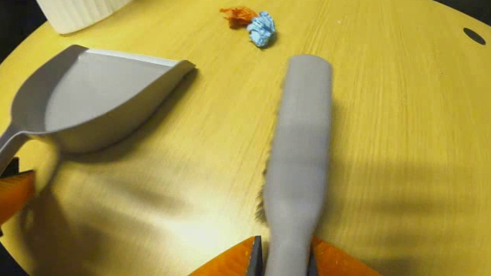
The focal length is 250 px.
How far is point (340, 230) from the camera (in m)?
0.168
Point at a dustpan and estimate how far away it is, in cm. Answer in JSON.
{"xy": [87, 95], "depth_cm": 22.5}
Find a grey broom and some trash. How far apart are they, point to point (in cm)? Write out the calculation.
Grey broom: at (299, 139), depth ≈ 13.6 cm
Trash: at (256, 28), depth ≈ 26.2 cm
Offset in the image plane ≈ 15.0 cm
Depth offset = 26.2 - 13.6 = 12.6 cm
Distance = sqrt(offset in the image plane^2 + depth offset^2) = sqrt(15.0^2 + 12.6^2) = 19.6 cm
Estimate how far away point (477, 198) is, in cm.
18.0
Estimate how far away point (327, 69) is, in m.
0.164
